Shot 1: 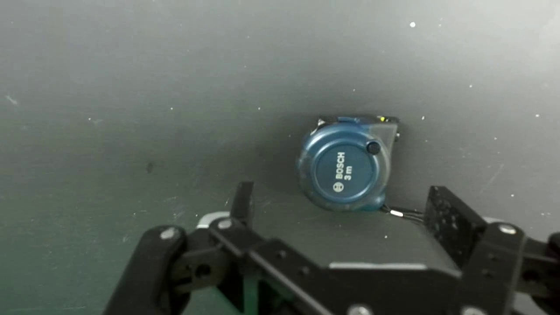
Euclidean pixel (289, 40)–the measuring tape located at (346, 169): 92 millimetres
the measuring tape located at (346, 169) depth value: 200 millimetres
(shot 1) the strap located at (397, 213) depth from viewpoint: 238 millimetres
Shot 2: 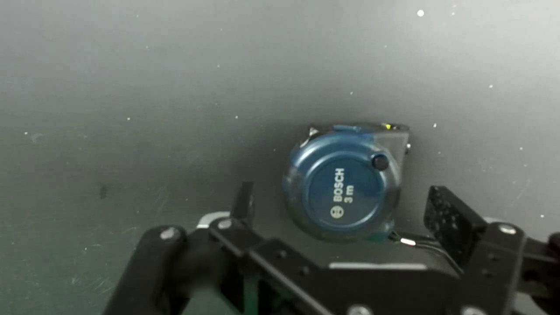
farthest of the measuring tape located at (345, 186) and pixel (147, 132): pixel (147, 132)
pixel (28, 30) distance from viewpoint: 182 millimetres
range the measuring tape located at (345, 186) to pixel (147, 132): 122 millimetres
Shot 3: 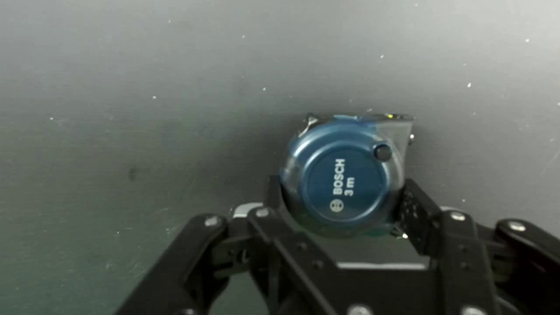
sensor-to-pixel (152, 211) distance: 213 millimetres
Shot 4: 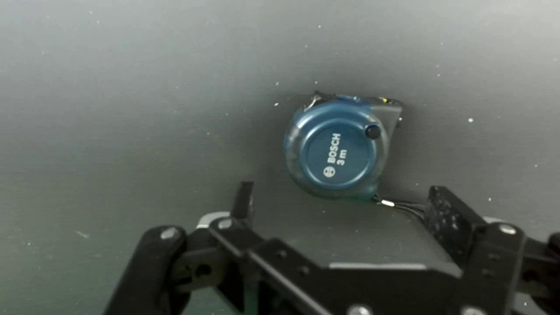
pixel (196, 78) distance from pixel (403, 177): 153 millimetres
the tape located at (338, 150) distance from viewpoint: 174 millimetres
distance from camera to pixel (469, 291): 77 millimetres
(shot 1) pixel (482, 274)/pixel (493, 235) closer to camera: pixel (482, 274)
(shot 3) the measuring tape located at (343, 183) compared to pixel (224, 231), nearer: pixel (224, 231)
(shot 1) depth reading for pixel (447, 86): 209 millimetres
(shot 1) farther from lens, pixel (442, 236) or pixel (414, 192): pixel (414, 192)
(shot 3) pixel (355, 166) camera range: 147 millimetres
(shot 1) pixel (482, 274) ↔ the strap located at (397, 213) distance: 157 millimetres
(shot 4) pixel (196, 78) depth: 206 millimetres
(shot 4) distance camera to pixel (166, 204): 243 millimetres
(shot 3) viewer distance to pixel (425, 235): 134 millimetres
